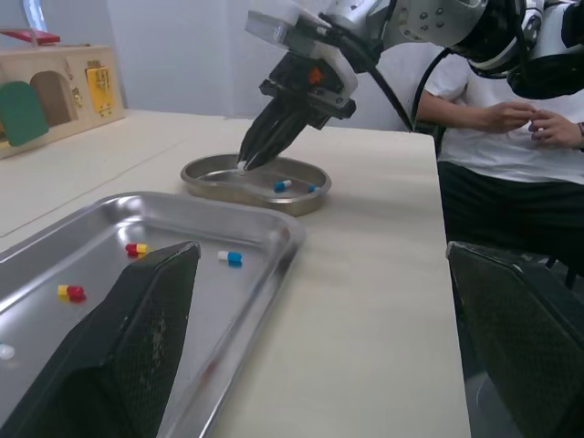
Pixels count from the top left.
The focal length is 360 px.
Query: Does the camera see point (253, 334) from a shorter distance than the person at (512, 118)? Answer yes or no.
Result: Yes
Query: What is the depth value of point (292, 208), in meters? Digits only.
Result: 0.357
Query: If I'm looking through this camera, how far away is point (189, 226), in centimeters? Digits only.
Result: 34.1
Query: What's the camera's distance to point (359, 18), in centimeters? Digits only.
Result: 28.7
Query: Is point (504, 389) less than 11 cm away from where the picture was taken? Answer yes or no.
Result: Yes
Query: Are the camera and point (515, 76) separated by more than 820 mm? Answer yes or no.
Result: No
